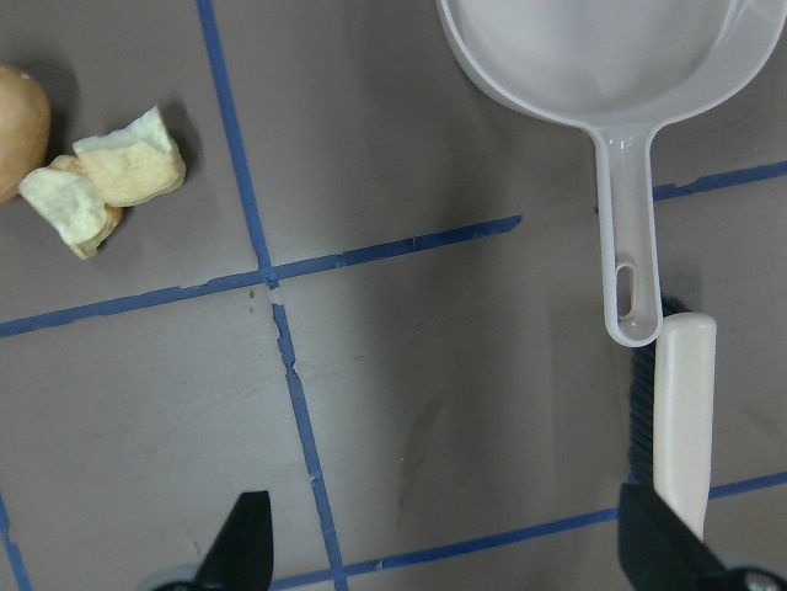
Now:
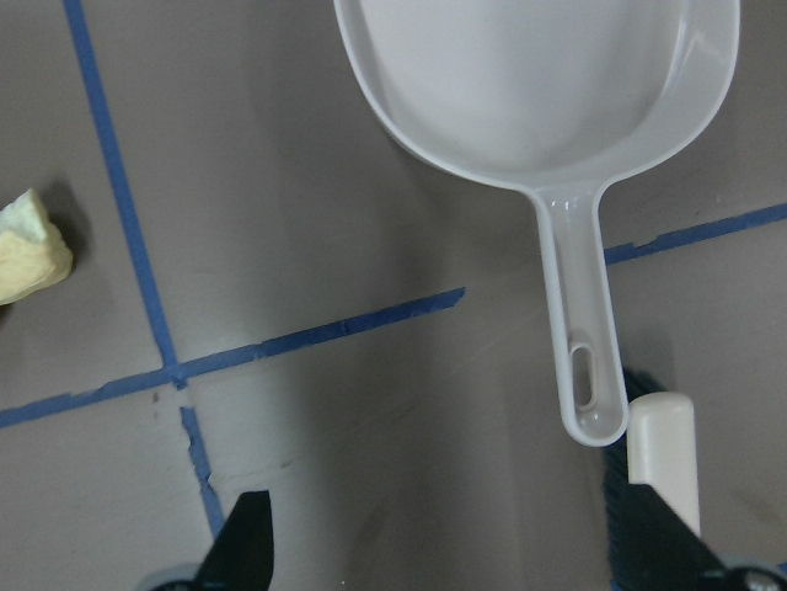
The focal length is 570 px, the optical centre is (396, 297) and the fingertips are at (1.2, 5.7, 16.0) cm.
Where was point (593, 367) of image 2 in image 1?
[634, 284]
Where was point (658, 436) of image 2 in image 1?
[683, 348]
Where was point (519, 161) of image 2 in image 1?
[581, 103]
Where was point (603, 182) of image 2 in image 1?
[656, 125]
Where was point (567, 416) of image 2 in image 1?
[610, 321]
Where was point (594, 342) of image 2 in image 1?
[637, 263]
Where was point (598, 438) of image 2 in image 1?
[634, 340]
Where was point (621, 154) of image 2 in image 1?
[673, 101]
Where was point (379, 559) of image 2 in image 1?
[433, 443]
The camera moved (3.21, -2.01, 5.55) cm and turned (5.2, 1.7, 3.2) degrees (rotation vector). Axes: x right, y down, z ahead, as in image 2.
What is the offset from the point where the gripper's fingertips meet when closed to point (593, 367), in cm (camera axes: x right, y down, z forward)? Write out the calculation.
Match in image 1: (634, 284)
Lens distortion: small
With the camera's turn undone = (634, 284) rotated by (-5.2, -1.7, -3.2) degrees = (615, 323)
Parallax in y = 323 - 367 = -44 px
Pixels from centre = 323 - 297 = 26 px
Depth = (focal length × move down - pixels from centre × move ahead) / parallax = (570 × (-2.01) - 26 × 5.55) / (-44) = (-1145.7 - 144.3) / (-44) = -1290 / (-44) = 29.3 cm
Right of the camera = (x - centre x) × depth / focal length = (593 - 396) × 29.3 / 570 = 10.1 cm
Down from the camera = (y - centre y) × depth / focal length = (367 - 297) × 29.3 / 570 = 3.6 cm
Offset = (right, down, depth) - fingertips = (10.1, 3.6, 29.3) - (1.2, 5.7, 16.0) = (8.9, -2.1, 13.3) cm
Between the fingers? no
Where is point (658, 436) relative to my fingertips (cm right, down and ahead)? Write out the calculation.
Match in image 1: (683, 348)
Lens distortion: small
With the camera's turn undone = (683, 348) rotated by (-5.2, -1.7, -3.2) degrees = (669, 384)
Parallax in y = 384 - 436 = -52 px
Pixels from centre = 384 - 297 = 87 px
Depth = (focal length × move down - pixels from centre × move ahead) / parallax = (570 × (-2.01) - 87 × 5.55) / (-52) = (-1145.7 - 482.85) / (-52) = -1628.55 / (-52) = 31.3 cm
Right of the camera = (x - centre x) × depth / focal length = (658 - 396) × 31.3 / 570 = 14.4 cm
Down from the camera = (y - centre y) × depth / focal length = (436 - 297) × 31.3 / 570 = 7.6 cm
Offset = (right, down, depth) - fingertips = (14.4, 7.6, 31.3) - (1.2, 5.7, 16.0) = (13.2, 1.9, 15.3) cm
Between the fingers? no
